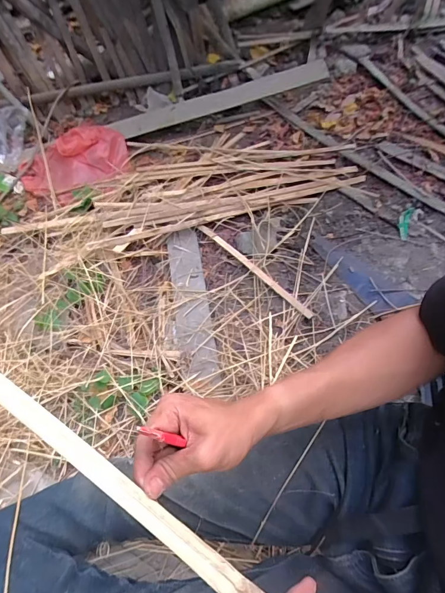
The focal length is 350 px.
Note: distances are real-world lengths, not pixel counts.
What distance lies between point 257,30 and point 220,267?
107.0 cm

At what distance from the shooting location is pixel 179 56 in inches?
52.80

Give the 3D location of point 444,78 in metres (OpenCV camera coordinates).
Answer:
(0.773, -0.750, 1.454)

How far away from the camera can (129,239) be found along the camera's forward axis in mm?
1031

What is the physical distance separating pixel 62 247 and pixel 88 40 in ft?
2.668

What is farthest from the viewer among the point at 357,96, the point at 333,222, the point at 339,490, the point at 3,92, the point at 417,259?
the point at 357,96

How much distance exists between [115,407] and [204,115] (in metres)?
1.106

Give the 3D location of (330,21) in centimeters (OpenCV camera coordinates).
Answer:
(41.3, -107.0, 162.2)

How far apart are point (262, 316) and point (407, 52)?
1297 millimetres

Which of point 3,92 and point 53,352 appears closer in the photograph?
point 53,352

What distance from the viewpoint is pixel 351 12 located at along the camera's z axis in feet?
5.445

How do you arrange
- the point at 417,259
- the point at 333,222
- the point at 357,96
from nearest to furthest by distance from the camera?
the point at 417,259
the point at 333,222
the point at 357,96

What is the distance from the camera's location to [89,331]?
90.4cm

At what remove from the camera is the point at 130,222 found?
3.490ft

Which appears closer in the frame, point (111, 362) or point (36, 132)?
point (111, 362)

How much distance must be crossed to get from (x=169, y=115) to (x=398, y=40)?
100.0cm

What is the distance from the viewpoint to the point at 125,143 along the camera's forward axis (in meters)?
1.292

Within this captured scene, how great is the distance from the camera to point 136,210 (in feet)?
3.579

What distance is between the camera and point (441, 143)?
1.253 m

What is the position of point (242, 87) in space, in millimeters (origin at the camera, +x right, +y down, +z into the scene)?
(60, -744, 1422)

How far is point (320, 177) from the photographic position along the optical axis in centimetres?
120.5

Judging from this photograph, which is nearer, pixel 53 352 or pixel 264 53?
pixel 53 352

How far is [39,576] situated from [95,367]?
481mm
